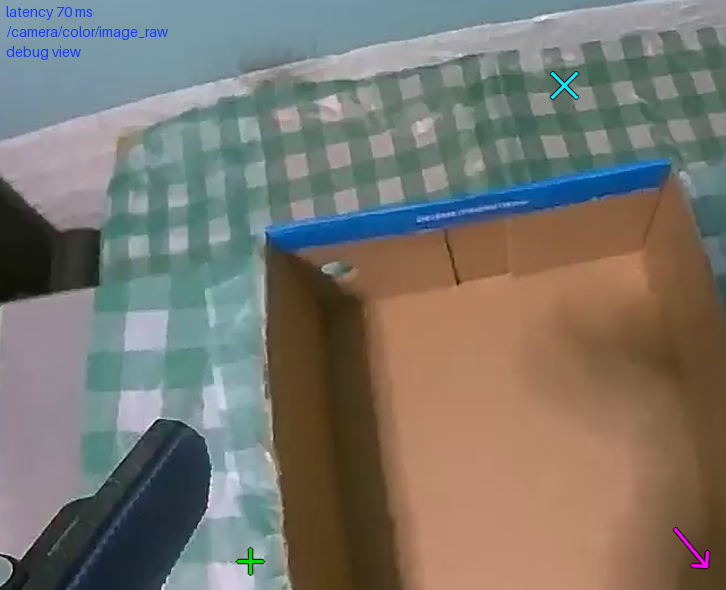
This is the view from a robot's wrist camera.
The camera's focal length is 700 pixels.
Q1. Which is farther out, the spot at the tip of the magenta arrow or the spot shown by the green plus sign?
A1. spot shown by the green plus sign

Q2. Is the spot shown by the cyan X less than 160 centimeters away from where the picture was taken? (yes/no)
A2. yes

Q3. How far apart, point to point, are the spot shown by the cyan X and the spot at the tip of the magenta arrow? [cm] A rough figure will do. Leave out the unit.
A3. 68

